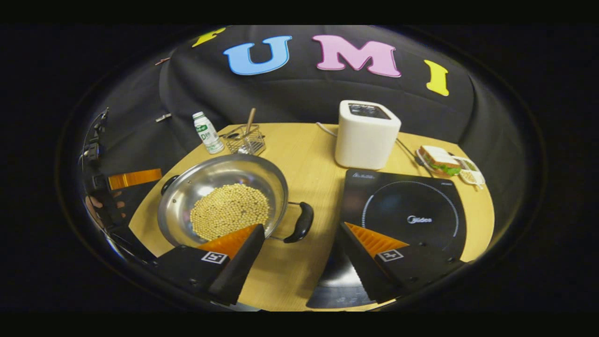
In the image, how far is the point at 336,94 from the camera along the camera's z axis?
53.4 cm

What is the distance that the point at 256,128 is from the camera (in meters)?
0.394

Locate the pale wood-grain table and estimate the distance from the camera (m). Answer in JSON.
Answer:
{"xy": [303, 140], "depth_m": 0.474}

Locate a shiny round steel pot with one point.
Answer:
(222,199)

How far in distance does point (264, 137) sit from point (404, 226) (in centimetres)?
55.1

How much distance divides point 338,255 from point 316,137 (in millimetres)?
433

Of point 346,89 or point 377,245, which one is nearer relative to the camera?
point 377,245

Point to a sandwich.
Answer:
(440, 159)

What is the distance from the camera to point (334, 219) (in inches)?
10.04

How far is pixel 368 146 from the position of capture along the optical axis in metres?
0.261

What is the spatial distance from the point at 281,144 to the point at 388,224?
1.370 ft

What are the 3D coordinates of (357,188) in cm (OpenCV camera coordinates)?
(10.7, 1.8, 24.9)

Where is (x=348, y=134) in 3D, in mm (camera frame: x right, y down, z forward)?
(97, -102, 258)

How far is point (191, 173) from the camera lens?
27.2 centimetres

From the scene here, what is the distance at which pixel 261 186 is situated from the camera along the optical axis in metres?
0.286

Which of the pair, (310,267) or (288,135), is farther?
(288,135)

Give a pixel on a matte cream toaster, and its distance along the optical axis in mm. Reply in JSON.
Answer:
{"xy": [368, 133], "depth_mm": 238}

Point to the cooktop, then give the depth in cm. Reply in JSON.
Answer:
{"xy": [407, 210], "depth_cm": 19.5}

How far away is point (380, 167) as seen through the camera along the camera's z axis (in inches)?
12.05

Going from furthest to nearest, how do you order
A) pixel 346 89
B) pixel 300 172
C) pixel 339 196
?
pixel 346 89 > pixel 300 172 > pixel 339 196

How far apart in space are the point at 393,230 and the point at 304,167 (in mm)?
277

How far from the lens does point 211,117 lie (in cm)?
65.7
